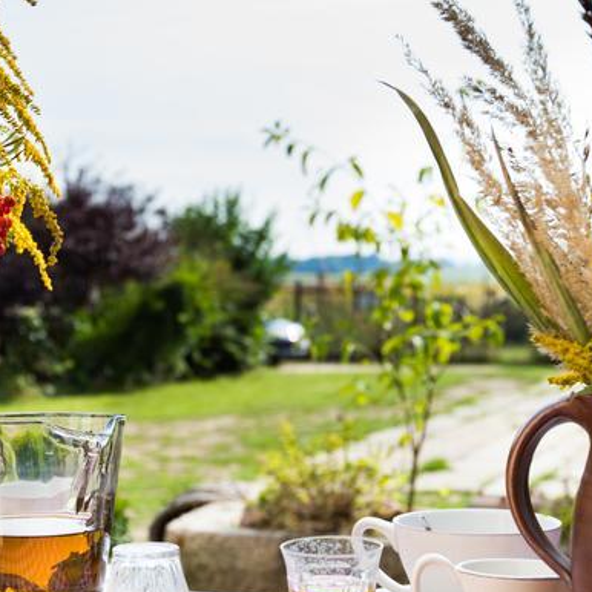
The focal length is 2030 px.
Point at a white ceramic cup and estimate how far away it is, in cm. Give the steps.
Location: (451, 545)
Edge pixels: (353, 539), (559, 531)
Size in the image = √((559 − 353)² + (539 − 531)²) = 206 px
Physical size ≈ 14.8 cm
Distance from the camera = focal length × physical size ÷ size in the image = 2030 × 14.8 ÷ 206 = 145.8 cm
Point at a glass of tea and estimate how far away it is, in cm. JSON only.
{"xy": [31, 539], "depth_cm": 131.4}
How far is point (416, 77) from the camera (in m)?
1.190
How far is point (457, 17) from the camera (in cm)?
116.5
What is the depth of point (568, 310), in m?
1.169
